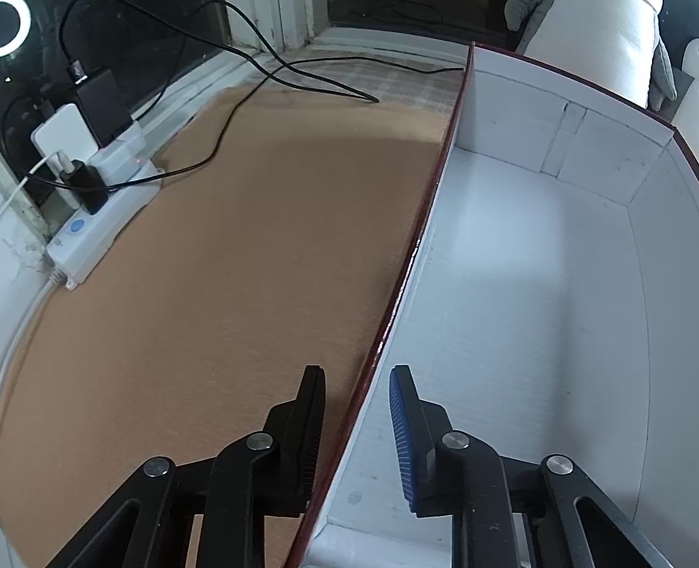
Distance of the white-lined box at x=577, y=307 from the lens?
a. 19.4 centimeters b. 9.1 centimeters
a
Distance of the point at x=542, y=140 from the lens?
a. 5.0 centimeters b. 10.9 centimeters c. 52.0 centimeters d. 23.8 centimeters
d
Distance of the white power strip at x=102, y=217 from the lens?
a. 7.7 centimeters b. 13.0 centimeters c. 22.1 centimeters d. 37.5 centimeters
c
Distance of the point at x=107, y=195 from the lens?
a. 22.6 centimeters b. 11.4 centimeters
a
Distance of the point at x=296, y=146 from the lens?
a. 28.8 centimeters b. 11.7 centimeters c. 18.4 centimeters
a
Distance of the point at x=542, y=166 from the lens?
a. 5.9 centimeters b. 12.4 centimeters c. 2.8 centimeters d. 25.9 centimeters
d
